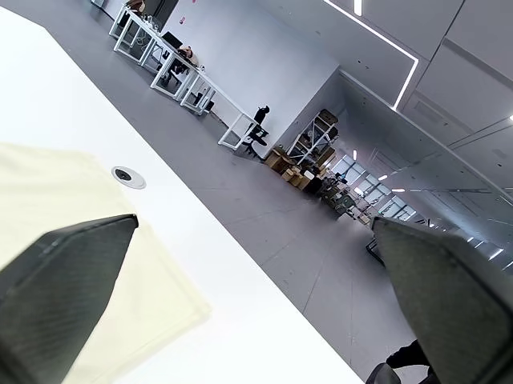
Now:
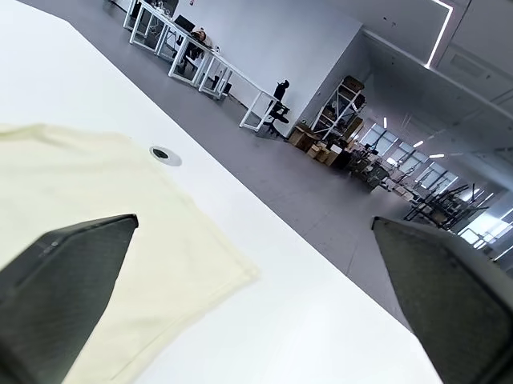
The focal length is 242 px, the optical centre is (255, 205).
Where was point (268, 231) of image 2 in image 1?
[228, 262]
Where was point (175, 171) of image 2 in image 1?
[137, 194]
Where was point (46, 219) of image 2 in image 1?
out of view
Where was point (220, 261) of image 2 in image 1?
[170, 296]
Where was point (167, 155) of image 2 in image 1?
[131, 176]
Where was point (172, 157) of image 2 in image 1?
[136, 178]
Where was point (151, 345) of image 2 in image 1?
out of view
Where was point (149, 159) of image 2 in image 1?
[109, 180]
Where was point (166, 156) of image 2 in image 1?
[129, 177]
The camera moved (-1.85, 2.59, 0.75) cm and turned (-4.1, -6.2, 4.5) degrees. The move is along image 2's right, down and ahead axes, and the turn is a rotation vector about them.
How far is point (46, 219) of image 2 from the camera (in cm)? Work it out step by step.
Same point in image 1: out of view, so can't triangulate
Depth by eye: about 22.7 cm
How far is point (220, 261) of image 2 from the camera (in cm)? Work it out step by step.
Same point in image 1: (170, 296)
Lens distortion: small
With the camera's turn undone = (170, 296) rotated by (4.1, 6.2, -4.5) degrees = (206, 279)
Parallax in y = 279 - 261 = 18 px
Pixels from centre = 279 - 205 = 74 px
Depth = (focal length * move down - pixels from centre * move ahead) / parallax = (242 * 2.59 - 74 * 0.75) / 18 = (626.78 - 55.5) / 18 = 571.28 / 18 = 31.7 cm
